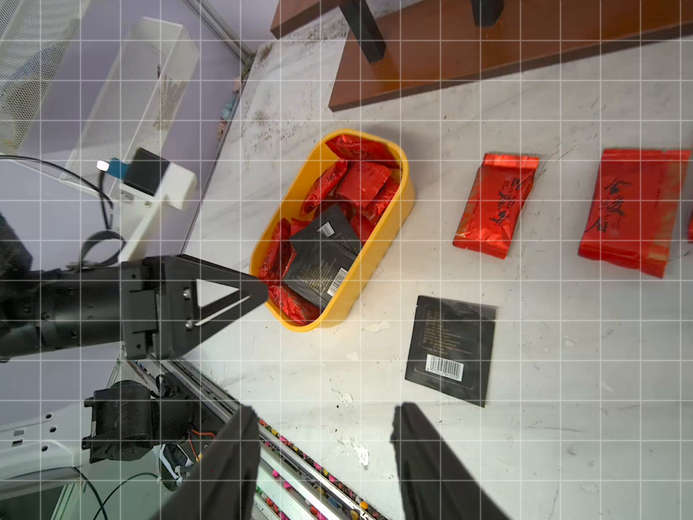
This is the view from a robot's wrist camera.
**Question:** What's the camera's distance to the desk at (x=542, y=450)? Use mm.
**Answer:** about 265 millimetres

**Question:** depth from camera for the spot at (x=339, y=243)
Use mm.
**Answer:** about 375 millimetres

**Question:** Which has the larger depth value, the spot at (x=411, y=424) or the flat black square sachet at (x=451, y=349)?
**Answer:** the flat black square sachet at (x=451, y=349)

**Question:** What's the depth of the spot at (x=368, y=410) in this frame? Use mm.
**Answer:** about 344 millimetres

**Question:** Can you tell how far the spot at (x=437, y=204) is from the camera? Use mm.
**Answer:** about 370 millimetres

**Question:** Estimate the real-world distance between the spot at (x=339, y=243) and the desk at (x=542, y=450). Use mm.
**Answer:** about 268 millimetres

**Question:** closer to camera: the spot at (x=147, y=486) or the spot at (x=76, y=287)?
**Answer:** the spot at (x=76, y=287)

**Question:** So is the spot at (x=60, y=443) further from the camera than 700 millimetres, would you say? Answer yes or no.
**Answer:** no

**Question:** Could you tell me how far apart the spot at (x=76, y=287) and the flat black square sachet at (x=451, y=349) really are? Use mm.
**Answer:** about 332 millimetres

